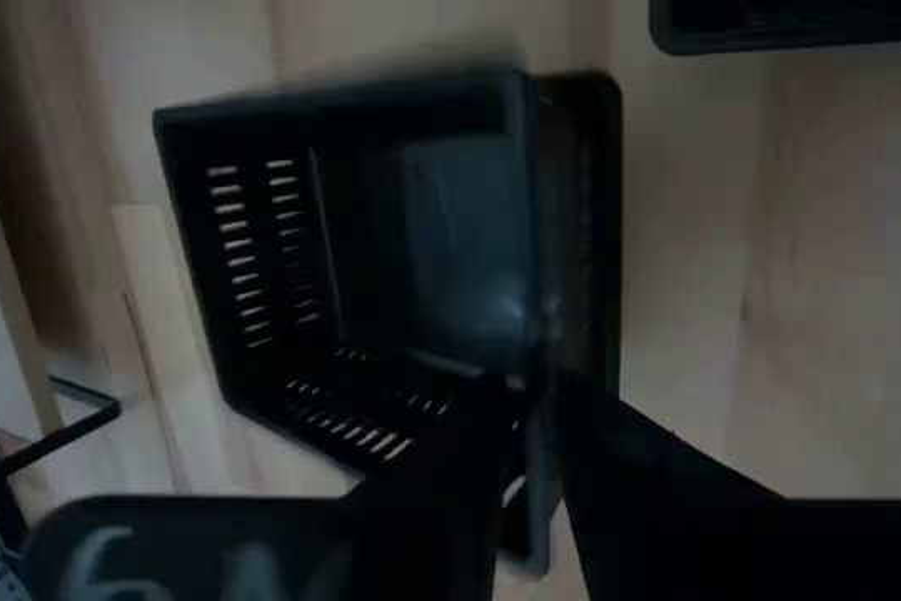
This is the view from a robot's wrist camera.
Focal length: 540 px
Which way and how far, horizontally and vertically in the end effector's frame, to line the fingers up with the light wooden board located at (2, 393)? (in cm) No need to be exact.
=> 30 to the left; 10 down
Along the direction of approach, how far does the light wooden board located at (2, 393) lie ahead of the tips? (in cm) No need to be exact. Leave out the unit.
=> 18
